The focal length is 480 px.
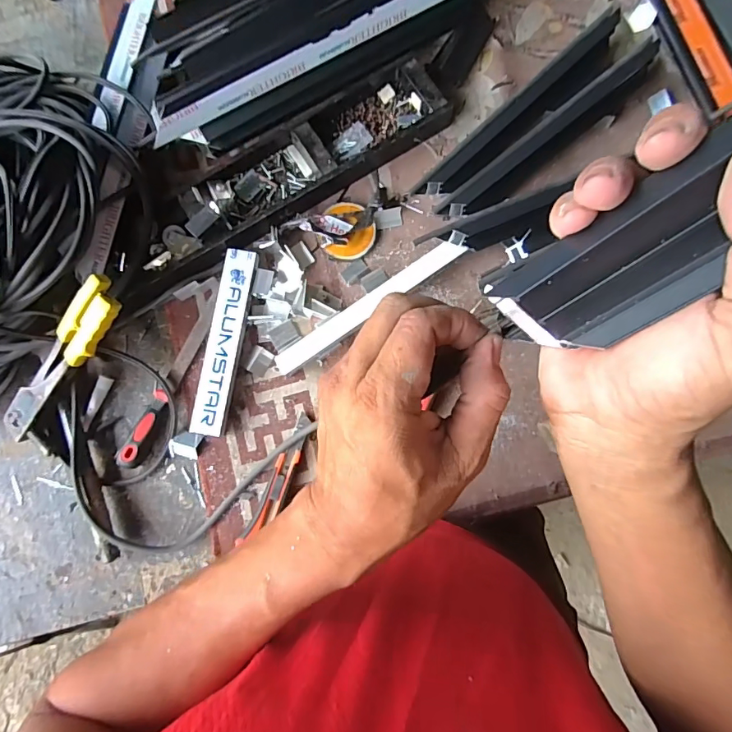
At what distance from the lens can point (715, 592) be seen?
22.4cm

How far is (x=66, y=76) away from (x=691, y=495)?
88.5 cm

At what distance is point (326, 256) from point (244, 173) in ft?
0.535

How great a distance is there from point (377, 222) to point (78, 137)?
1.277 ft

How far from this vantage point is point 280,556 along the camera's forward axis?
26.2 centimetres

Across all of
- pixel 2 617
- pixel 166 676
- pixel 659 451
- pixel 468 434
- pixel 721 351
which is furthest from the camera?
pixel 2 617

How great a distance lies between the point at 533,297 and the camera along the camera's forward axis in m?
0.194

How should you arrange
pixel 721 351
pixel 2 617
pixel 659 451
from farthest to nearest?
pixel 2 617
pixel 659 451
pixel 721 351

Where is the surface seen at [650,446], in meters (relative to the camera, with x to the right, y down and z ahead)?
(0.112, 0.032, 0.194)

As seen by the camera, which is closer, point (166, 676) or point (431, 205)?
point (166, 676)

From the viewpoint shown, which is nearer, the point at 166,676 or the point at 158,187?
the point at 166,676

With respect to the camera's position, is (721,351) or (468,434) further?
(468,434)

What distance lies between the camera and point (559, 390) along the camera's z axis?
0.709 feet

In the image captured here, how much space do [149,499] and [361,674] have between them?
1.535 feet

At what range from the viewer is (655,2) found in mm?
656

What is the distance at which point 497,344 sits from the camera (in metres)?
0.234

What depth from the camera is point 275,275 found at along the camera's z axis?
2.098 feet

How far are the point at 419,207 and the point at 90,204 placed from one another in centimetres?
40.9

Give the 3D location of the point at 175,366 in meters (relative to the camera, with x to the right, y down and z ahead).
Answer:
(-0.253, 0.001, 0.629)

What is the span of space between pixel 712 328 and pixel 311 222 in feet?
1.731

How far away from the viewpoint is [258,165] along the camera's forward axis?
2.175ft

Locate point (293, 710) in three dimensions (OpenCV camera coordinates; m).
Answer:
(-0.031, 0.147, 0.207)

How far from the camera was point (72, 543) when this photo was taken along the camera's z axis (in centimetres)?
59.7
